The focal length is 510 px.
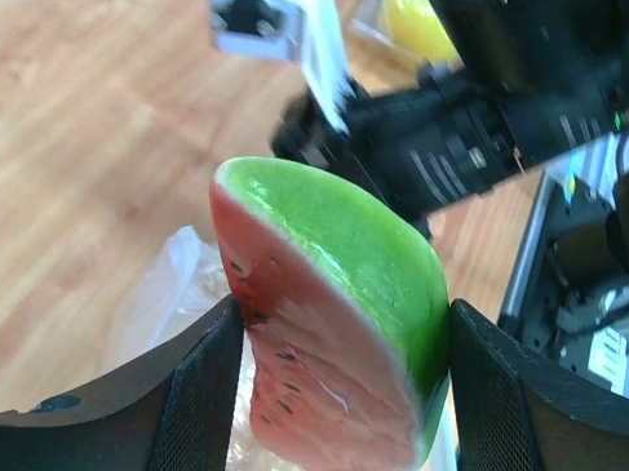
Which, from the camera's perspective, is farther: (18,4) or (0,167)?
(18,4)

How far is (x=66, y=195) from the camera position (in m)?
0.30

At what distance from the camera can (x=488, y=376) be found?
0.10 m

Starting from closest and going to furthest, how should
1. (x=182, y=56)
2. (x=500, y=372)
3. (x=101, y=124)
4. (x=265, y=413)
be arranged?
1. (x=500, y=372)
2. (x=265, y=413)
3. (x=101, y=124)
4. (x=182, y=56)

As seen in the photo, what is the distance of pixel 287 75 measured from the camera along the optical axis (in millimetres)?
392

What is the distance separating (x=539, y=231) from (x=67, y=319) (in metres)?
0.37

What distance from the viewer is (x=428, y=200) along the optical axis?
224mm

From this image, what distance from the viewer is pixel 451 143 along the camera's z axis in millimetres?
206

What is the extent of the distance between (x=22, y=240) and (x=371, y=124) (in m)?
0.20

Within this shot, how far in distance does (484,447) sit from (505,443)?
0.051 feet

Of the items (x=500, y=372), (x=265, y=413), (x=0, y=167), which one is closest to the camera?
(x=500, y=372)

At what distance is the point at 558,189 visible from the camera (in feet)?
1.50

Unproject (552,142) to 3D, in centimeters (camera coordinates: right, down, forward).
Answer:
(9.5, -3.7, 19.6)

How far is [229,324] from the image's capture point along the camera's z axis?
0.13 meters

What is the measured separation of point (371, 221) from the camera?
0.402 feet

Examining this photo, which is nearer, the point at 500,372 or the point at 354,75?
the point at 500,372

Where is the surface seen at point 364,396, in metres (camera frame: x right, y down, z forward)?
(0.013, 0.042, 0.130)

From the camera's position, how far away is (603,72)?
6.89 inches

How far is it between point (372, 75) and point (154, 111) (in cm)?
18.6

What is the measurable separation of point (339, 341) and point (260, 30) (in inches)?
5.15

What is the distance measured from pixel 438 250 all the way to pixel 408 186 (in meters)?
0.18

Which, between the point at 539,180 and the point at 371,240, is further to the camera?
the point at 539,180

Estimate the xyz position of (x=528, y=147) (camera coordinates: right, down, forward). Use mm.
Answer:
(87, -36, 199)
